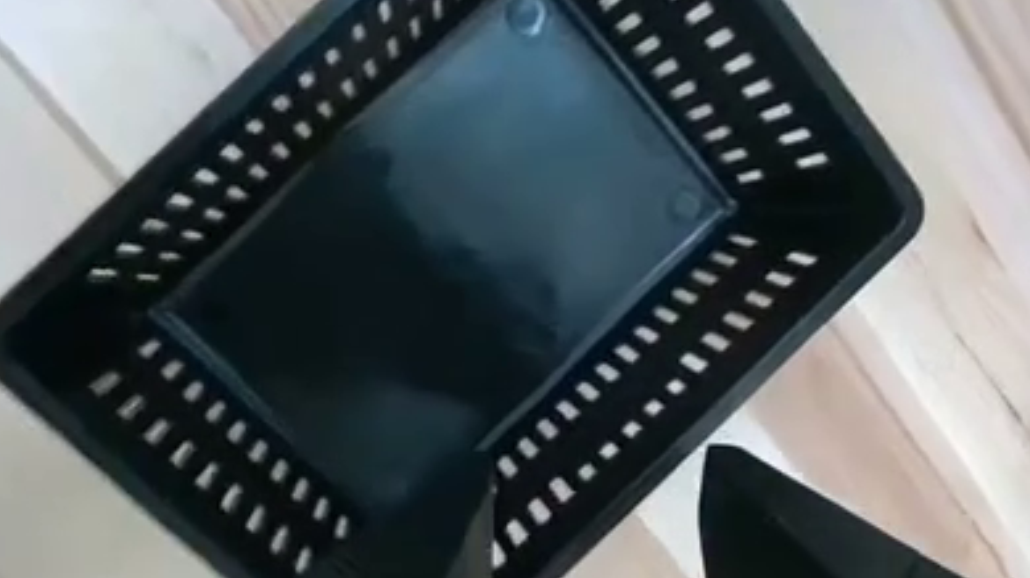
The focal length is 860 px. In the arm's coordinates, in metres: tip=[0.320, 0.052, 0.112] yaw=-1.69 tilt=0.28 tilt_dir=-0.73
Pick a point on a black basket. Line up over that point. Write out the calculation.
Black basket: pixel (455, 283)
Going straight down, the gripper lands at: (476, 348)
Offset right in the image ~ -0.005 m
Offset up in the image ~ 0.018 m
Image right, in the arm's axes = (cos(yaw), sin(yaw)) = (cos(-1.69), sin(-1.69)) = (-0.119, -0.993)
Image up, in the arm's axes = (-sin(yaw), cos(yaw)) = (0.993, -0.119)
Move = offset right * image right + offset up * image up = -0.005 * (-0.119, -0.993) + 0.018 * (0.993, -0.119) = (0.018, 0.003) m
Target = tip + move = (0.320, 0.052) + (0.018, 0.003) = (0.338, 0.055) m
Distance to move = sqrt(0.018**2 + 0.003**2) = 0.018 m
Lined up already (within 0.02 m)? 0.018 < 0.02, so yes
